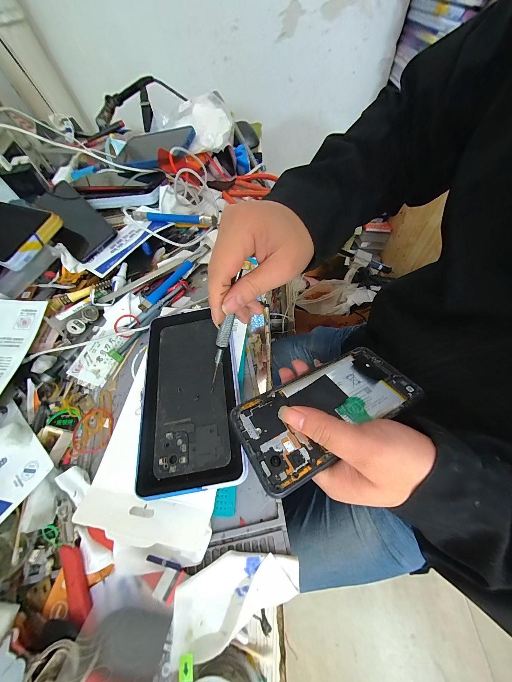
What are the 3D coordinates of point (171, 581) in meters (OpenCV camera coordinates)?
(-0.064, 0.182, 0.171)

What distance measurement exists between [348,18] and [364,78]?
171 millimetres

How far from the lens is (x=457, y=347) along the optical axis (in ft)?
0.793

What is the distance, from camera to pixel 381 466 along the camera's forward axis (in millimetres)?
139

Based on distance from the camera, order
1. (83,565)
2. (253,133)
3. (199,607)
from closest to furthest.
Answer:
(199,607) < (83,565) < (253,133)

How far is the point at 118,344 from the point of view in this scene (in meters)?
0.289

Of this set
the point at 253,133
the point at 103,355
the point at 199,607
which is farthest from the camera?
the point at 253,133

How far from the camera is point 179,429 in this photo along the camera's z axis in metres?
0.219

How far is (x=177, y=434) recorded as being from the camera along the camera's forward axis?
0.711 feet

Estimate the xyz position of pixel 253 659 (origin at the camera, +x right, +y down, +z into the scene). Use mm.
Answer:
(-1, 223, 158)

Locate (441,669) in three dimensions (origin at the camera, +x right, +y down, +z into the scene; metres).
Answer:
(0.480, 0.851, 0.586)

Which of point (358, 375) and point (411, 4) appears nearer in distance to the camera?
point (358, 375)

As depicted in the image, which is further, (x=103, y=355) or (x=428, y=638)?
(x=428, y=638)

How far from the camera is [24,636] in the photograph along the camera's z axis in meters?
0.168

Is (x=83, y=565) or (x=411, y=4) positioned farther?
(x=411, y=4)

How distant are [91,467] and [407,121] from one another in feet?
1.533

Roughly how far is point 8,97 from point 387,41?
1063 millimetres

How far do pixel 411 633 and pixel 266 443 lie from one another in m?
0.955

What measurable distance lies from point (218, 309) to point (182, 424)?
11.9 cm

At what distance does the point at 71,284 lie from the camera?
1.104 feet

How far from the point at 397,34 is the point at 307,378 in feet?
3.380

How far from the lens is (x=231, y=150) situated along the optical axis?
16.82 inches

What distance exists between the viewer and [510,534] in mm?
121
